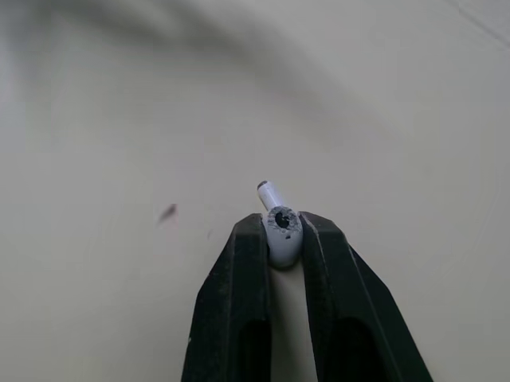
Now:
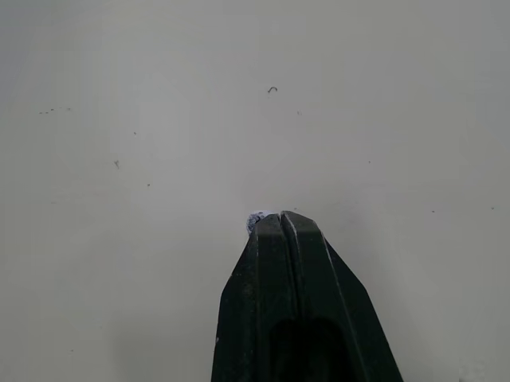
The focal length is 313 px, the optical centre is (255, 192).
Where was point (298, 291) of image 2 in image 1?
on the gripper
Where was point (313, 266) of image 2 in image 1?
on the gripper
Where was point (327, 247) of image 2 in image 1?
on the gripper
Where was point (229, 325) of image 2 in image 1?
on the gripper
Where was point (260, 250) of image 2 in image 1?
on the gripper
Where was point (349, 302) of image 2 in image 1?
on the gripper
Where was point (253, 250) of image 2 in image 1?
on the gripper
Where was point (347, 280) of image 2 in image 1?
on the gripper
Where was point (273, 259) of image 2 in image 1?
on the gripper
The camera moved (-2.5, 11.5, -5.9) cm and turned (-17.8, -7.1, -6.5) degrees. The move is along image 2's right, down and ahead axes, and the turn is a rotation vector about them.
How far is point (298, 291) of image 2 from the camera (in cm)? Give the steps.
Match in image 1: it moves with the camera, so can't triangulate
Depth by eye ≈ 6.3 cm
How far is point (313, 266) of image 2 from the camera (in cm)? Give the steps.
Match in image 1: it moves with the camera, so can't triangulate
Depth by eye ≈ 6.6 cm
